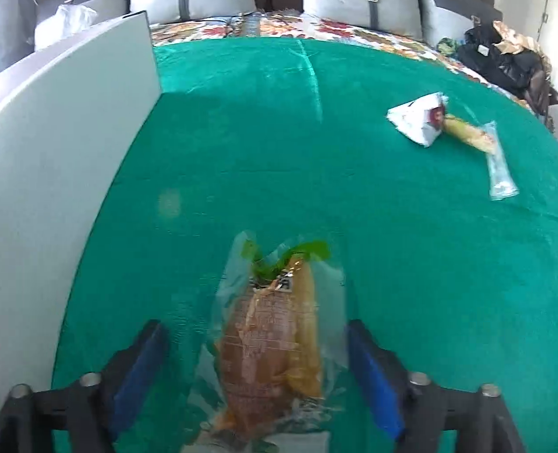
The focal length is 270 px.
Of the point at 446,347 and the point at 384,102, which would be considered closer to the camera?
the point at 446,347

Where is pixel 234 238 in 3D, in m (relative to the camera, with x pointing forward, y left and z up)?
(0.148, 0.025, -0.007)

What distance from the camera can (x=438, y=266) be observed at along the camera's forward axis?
0.474 ft

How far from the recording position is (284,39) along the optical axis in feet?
1.285

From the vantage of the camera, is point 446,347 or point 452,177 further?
point 452,177

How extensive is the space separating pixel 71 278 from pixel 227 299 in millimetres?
98

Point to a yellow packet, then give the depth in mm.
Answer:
[468, 135], 210 mm

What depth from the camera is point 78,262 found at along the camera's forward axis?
0.133 metres

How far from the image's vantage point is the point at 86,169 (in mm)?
141

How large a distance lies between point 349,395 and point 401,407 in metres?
0.048

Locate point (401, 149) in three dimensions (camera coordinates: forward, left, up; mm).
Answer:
(209, -104, 66)

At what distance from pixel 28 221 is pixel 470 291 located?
24.8 centimetres

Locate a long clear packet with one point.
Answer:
(499, 167)

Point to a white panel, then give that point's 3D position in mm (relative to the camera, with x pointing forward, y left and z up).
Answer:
(27, 212), at (89, 120, 11)

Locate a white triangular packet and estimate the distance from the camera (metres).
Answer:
(418, 122), 0.210 metres

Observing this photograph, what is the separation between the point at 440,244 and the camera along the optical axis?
15.4 centimetres

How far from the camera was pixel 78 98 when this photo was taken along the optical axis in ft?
0.398

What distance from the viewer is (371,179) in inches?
7.19

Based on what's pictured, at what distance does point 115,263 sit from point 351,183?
156 mm

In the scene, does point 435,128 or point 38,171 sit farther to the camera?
point 435,128

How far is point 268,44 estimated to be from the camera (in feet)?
1.203

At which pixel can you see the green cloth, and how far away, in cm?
(426, 279), 13.9 cm
